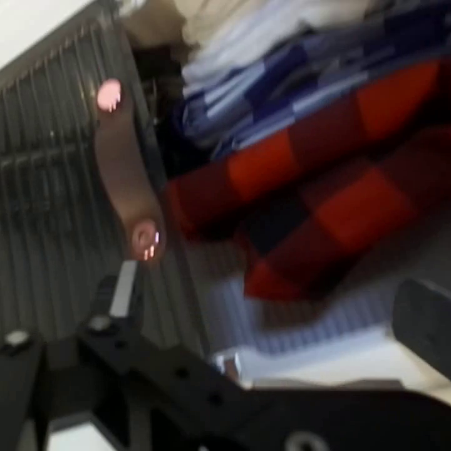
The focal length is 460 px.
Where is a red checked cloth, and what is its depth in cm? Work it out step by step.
Pixel: (322, 188)
Edge pixels: (328, 107), (389, 233)
Size in pixels = sqrt((389 - 328)**2 + (233 - 107)**2) = 140 px
Real size ~ 8.1 cm
Depth = focal length * real size / size in pixels = 460 * 8.1 / 140 = 26.6 cm
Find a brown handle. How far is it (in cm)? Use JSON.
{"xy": [119, 161], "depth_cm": 21.6}
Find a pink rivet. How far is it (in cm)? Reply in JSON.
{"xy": [108, 96], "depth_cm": 23.1}
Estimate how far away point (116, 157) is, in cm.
21.7
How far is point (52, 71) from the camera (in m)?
0.270
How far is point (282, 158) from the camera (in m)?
0.281
